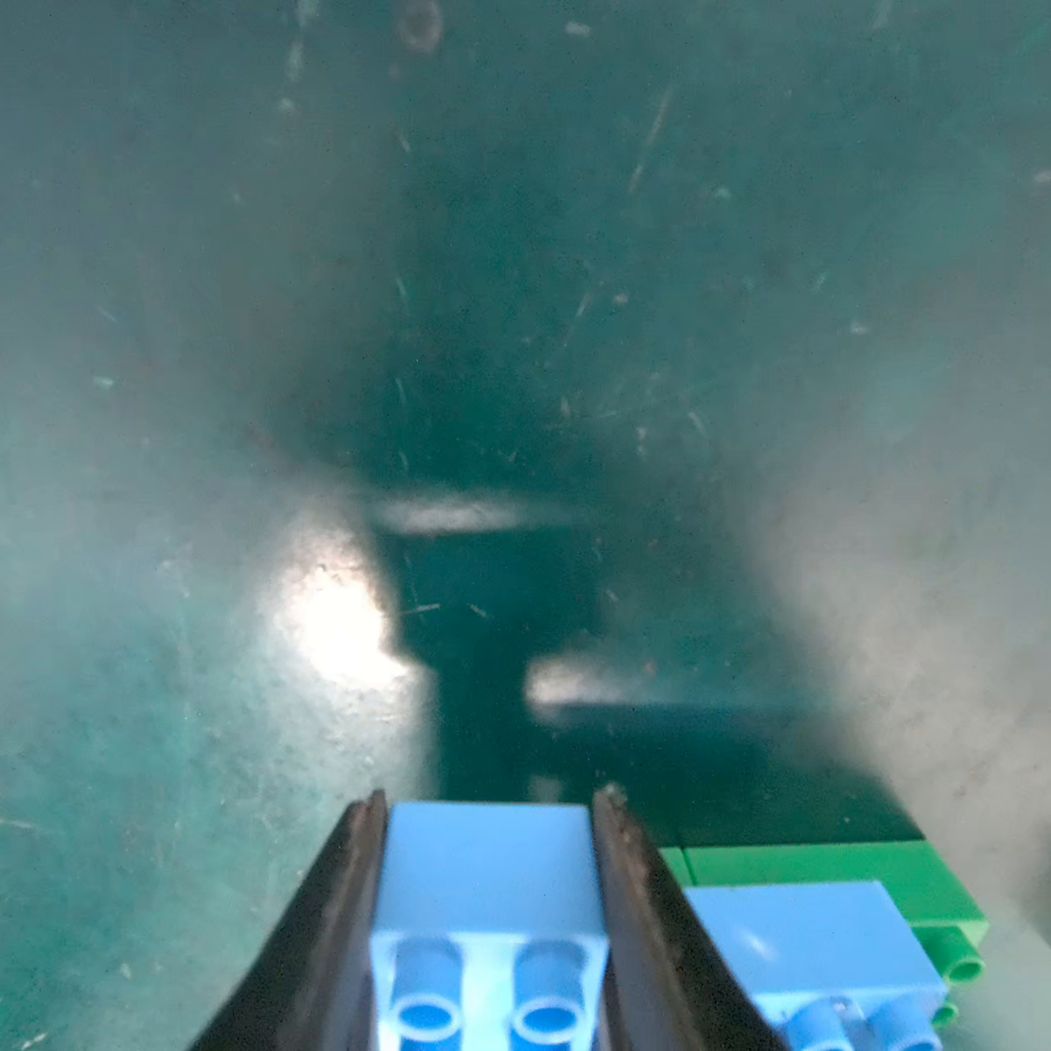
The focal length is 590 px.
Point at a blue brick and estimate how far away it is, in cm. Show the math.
Position in the image: (486, 917)
Edge pixels: (373, 927), (603, 927)
Size in the image = 603 - 373 = 230 px
True size ≈ 3.0 cm
Depth = focal length × true size / size in the image = 590 × 3.0 / 230 = 7.7 cm
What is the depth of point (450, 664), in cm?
11.5
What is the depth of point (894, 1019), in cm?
9.9
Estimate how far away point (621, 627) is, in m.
0.114
